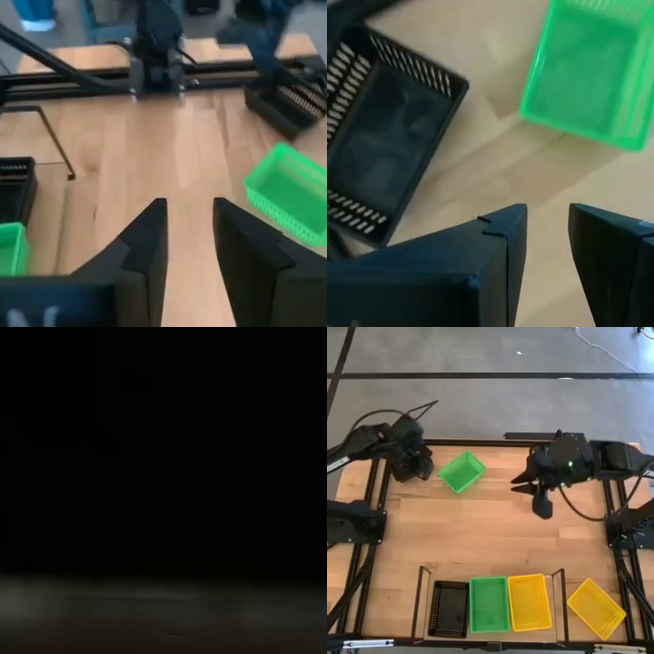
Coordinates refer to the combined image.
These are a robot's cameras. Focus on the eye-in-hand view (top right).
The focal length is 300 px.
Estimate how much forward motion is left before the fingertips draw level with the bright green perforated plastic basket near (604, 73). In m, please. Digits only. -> 0.219
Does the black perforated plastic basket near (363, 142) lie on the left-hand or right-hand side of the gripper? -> left
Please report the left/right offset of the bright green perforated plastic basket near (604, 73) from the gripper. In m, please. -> right: 0.075
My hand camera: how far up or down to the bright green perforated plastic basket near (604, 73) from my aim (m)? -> up: 0.042
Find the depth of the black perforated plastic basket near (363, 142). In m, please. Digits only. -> 0.273
